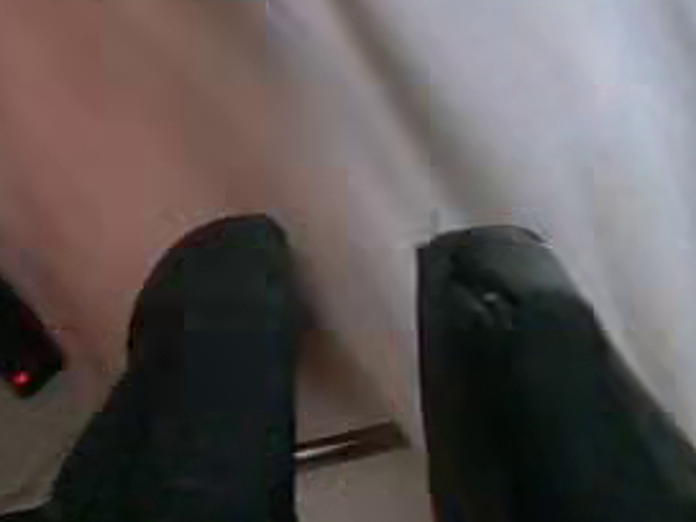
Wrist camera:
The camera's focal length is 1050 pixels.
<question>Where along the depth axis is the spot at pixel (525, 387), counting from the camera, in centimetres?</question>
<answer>6.8 centimetres.</answer>
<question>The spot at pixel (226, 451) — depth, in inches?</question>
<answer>2.5 inches.</answer>
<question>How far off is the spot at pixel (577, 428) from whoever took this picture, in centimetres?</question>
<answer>6.5 centimetres.</answer>
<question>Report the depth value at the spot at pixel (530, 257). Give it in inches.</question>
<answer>3.2 inches.</answer>
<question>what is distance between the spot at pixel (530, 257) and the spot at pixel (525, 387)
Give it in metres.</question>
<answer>0.015 metres.</answer>
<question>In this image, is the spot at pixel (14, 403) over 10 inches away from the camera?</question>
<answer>Yes.</answer>
